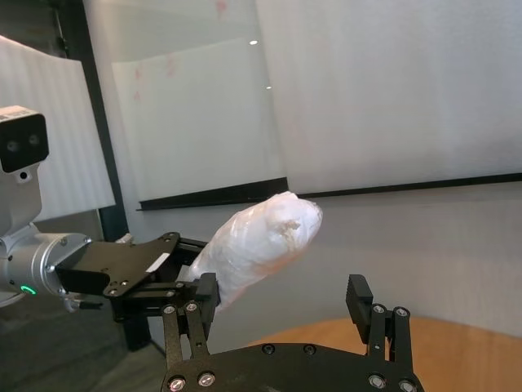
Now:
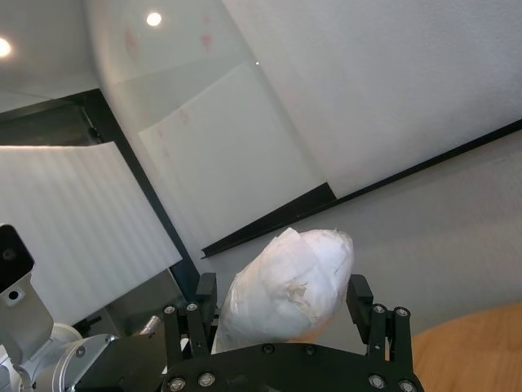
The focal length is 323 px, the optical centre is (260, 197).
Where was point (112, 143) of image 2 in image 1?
[79, 63]
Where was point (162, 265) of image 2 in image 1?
[93, 204]
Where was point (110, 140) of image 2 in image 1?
[77, 58]
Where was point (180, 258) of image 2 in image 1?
[113, 203]
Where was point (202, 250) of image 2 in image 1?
[140, 202]
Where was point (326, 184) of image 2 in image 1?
[285, 178]
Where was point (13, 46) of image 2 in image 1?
out of view
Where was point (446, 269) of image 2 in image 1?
hidden
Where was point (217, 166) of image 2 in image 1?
[187, 127]
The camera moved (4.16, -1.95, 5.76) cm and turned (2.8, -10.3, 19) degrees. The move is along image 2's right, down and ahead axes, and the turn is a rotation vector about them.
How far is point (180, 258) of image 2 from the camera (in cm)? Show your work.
In image 1: (113, 203)
Lens distortion: small
Without the rotation = (113, 203) rotated by (-2.8, 10.3, -19) degrees = (189, 254)
Shift in x = 189 - 180 = 9 px, too small to triangulate
Depth ≈ 234.5 cm
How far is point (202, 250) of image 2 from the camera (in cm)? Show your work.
In image 1: (140, 202)
Lens distortion: small
Without the rotation = (140, 202) rotated by (-2.8, 10.3, -19) degrees = (211, 245)
Shift in x = 211 - 202 = 9 px, too small to triangulate
Depth ≈ 196.3 cm
